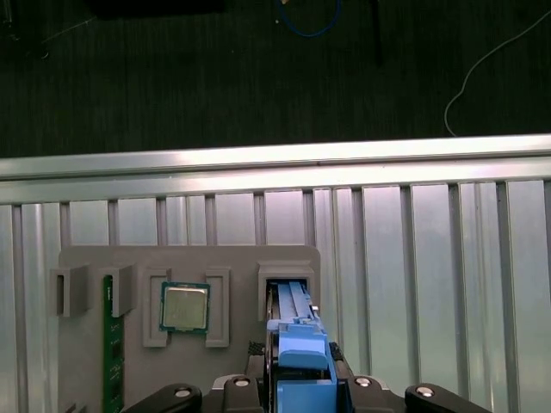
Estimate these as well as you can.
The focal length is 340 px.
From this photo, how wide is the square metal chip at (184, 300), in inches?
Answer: 1.4 in
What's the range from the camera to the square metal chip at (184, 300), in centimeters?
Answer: 25.5 cm
